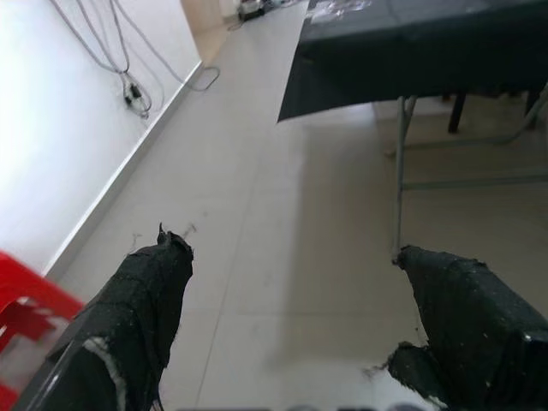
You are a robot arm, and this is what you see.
what depth is point (229, 341) at
Measure in inches. A rough figure will do.

38

what depth is point (431, 343) at
Measure in inches. A rough figure will do.

3

what depth is point (433, 347) at
Measure in inches. A rough figure will do.

3

what depth is point (322, 51) at
Measure in inches. A rough figure will do.

22

